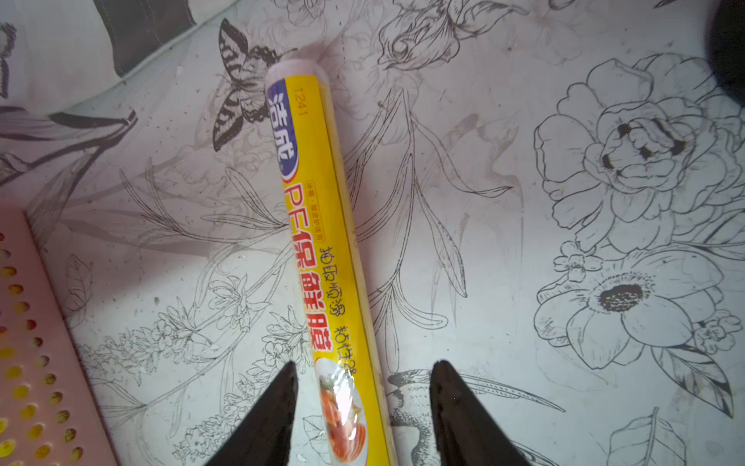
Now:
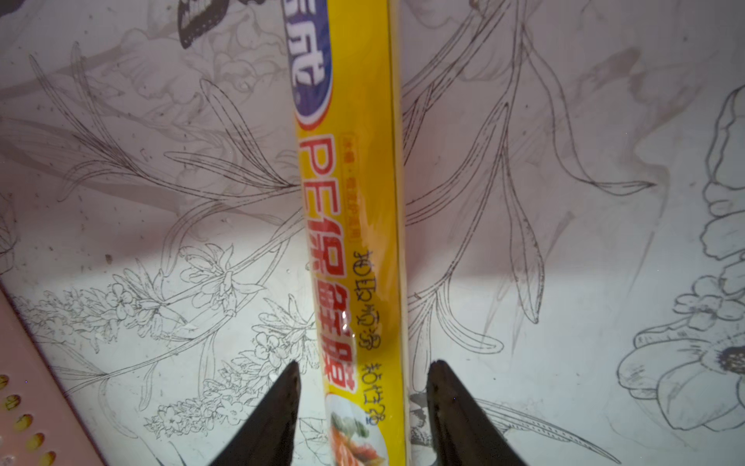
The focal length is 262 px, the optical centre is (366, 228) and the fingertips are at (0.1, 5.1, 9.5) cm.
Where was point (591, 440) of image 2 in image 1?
[535, 393]
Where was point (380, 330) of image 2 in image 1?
[343, 299]
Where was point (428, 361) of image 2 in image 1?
[396, 344]
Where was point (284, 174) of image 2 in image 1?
[280, 218]
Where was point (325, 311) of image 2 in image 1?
[307, 294]
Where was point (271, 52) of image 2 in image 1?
[268, 146]
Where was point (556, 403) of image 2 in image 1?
[499, 363]
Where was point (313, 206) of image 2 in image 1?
[294, 226]
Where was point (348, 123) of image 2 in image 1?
[309, 174]
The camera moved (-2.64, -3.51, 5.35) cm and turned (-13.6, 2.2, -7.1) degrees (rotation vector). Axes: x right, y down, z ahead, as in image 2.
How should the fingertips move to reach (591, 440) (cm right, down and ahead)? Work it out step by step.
In image 1: (535, 393)
Lens distortion: small
Without the rotation = (535, 393) rotated by (13.6, -2.2, 7.1) degrees = (488, 330)
Disparity in y = 330 − 440 = -110 px
Pixels from centre = 330 − 228 = 102 px
Depth = (focal length × move down − pixels from centre × move ahead) / disparity = (262 × (-3.51) − 102 × 5.35) / (-110) = (-919.62 − 545.7) / (-110) = -1465.32 / (-110) = 13.3 cm
Right of the camera ≈ 11.5 cm
Down from the camera ≈ 10.0 cm
Offset = (right, down, depth) − fingertips = (11.5, 10.0, 13.3) − (0.1, 5.1, 9.5) = (11.4, 4.9, 3.8) cm
Between the fingers? no
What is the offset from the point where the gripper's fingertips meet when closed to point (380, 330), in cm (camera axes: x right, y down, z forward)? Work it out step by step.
In image 1: (343, 299)
Lens distortion: small
Without the rotation = (343, 299) rotated by (13.6, -2.2, 7.1) degrees = (329, 232)
Disparity in y = 232 − 330 = -98 px
Pixels from centre = 232 − 228 = 4 px
Depth = (focal length × move down − pixels from centre × move ahead) / disparity = (262 × (-3.51) − 4 × 5.35) / (-98) = (-919.62 − 21.4) / (-98) = -941.02 / (-98) = 9.6 cm
Right of the camera ≈ 0.5 cm
Down from the camera ≈ 3.5 cm
Offset = (right, down, depth) − fingertips = (0.5, 3.5, 9.6) − (0.1, 5.1, 9.5) = (0.4, -1.6, 0.1) cm
Between the fingers? maybe
